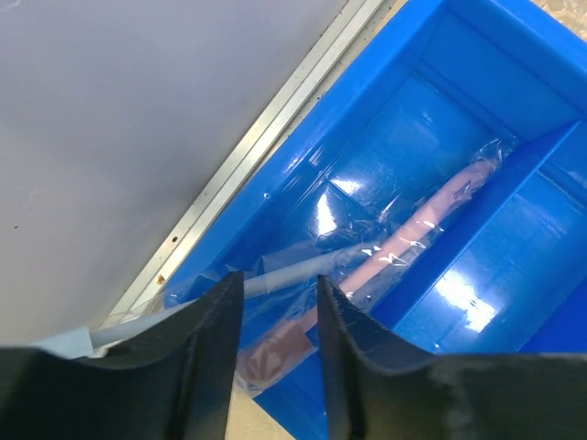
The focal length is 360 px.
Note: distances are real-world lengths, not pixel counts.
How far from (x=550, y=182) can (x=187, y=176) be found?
22.8cm

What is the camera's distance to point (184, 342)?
0.254ft

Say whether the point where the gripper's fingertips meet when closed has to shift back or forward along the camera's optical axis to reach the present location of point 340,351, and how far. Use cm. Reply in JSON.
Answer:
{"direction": "back", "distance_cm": 7.3}

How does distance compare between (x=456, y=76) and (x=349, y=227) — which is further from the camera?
(x=349, y=227)

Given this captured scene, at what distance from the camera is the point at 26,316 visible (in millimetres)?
193

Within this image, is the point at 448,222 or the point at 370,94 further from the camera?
the point at 448,222

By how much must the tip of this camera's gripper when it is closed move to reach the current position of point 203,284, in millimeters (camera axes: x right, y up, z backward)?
(-34, -3, -8)

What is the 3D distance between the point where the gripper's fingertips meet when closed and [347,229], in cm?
9.2

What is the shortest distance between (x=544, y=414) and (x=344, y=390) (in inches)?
1.75

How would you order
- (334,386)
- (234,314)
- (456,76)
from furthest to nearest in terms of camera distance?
(456,76)
(234,314)
(334,386)

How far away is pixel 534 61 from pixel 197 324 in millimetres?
169

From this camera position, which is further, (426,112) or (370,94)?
(426,112)

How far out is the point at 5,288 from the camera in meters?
0.163

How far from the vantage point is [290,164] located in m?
0.153

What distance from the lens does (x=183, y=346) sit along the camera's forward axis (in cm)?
7.5

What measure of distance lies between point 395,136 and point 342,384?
18.6cm

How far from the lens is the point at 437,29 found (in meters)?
0.173

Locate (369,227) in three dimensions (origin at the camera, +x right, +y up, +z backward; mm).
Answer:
(44, -3, -228)

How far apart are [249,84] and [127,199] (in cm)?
10.1

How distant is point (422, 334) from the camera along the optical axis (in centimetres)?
22.1

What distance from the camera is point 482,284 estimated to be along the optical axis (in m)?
0.219

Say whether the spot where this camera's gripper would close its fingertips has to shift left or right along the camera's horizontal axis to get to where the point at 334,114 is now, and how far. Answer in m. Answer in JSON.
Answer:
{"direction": "right", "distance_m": 0.023}

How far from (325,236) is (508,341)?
5.09 inches

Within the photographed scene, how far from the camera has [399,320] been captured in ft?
0.561

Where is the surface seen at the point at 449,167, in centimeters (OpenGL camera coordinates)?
(9.4, 3.5, -22.3)

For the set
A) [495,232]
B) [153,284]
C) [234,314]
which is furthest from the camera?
[153,284]

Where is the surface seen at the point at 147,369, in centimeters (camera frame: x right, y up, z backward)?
(-2.3, -2.2, -5.3)
